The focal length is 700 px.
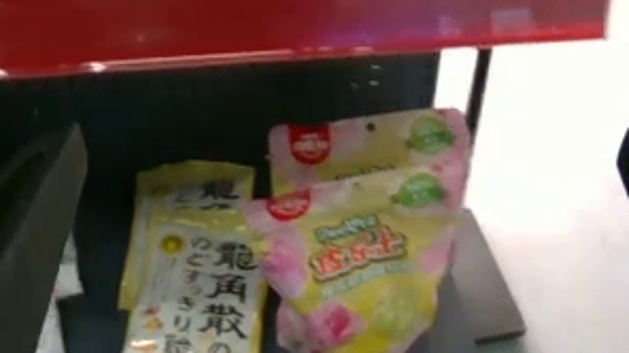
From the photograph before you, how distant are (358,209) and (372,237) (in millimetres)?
32

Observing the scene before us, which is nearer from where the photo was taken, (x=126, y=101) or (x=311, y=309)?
(x=311, y=309)

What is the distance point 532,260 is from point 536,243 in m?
0.04

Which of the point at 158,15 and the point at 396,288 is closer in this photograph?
the point at 158,15

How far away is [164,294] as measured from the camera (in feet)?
2.23

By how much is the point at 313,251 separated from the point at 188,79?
28.5 centimetres

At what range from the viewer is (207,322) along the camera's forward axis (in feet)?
2.18

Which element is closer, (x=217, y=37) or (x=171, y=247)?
(x=217, y=37)

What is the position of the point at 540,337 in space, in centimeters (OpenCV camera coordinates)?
(41.2, 29.3, 128.6)

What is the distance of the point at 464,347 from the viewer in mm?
685

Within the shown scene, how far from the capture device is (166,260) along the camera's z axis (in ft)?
2.33

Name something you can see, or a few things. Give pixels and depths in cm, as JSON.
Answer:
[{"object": "lower-tier snack bags", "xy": [192, 298], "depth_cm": 68.2}]

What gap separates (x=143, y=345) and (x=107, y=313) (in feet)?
0.23

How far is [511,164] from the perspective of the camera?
156.5 centimetres

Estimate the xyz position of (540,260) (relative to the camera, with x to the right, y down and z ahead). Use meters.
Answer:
(0.448, 0.167, 1.399)

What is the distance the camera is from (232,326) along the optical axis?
665 mm

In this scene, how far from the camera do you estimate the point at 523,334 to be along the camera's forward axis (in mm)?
1294

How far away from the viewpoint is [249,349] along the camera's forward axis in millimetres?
654
